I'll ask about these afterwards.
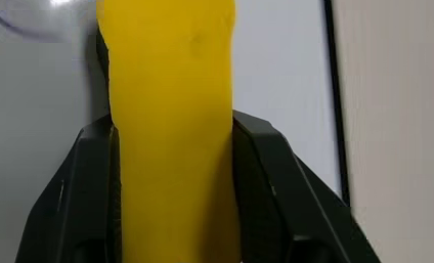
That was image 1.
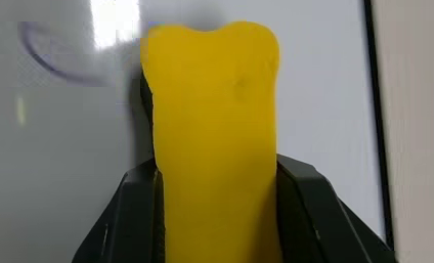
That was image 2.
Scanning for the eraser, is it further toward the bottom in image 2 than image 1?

yes

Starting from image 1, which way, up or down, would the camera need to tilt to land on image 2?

up

